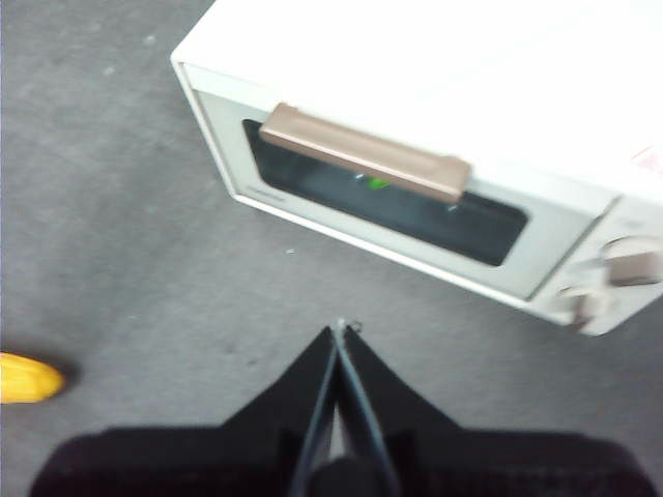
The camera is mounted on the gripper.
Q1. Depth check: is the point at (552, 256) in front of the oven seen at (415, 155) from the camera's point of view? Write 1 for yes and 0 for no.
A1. 0

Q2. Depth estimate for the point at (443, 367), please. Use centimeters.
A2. 40.9

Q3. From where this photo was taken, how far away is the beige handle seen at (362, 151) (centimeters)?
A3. 28.4

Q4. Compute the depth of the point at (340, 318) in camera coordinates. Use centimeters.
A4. 43.2

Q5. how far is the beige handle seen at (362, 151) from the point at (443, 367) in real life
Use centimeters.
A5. 21.9

